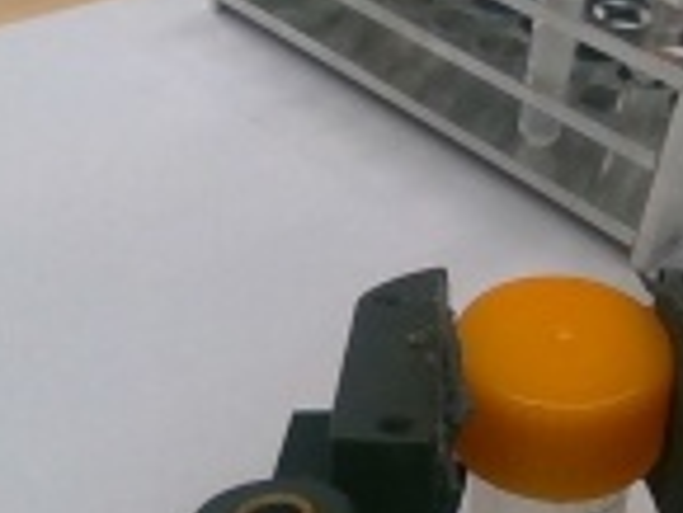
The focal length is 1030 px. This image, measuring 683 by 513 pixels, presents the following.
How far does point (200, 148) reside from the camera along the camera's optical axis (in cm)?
38.9

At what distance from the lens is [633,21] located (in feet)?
1.066

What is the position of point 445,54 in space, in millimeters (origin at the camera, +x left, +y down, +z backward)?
(-38, -72, -374)

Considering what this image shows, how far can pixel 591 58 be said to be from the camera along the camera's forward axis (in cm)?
34.3

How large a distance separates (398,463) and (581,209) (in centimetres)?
28.5

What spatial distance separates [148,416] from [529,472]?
205 millimetres

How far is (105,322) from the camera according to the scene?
31.4 cm

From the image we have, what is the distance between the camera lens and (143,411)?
0.286 meters

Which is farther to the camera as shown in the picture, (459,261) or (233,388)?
(459,261)

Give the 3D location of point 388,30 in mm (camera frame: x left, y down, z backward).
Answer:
(-20, -88, -410)

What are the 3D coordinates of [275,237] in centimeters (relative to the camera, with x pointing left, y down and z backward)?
(2.1, -0.6, -34.8)

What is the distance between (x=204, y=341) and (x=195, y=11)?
21.3 centimetres

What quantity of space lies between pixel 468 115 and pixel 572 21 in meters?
0.063

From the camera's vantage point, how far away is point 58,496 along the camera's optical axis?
26.2 centimetres

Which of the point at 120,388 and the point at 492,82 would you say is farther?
the point at 492,82

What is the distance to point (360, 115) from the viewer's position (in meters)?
0.410

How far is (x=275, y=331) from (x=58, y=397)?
2.55 inches

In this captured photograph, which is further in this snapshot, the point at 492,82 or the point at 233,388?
the point at 492,82

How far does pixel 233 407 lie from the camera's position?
0.943 feet

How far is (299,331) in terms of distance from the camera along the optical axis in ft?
1.025

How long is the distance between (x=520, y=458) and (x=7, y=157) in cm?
32.1
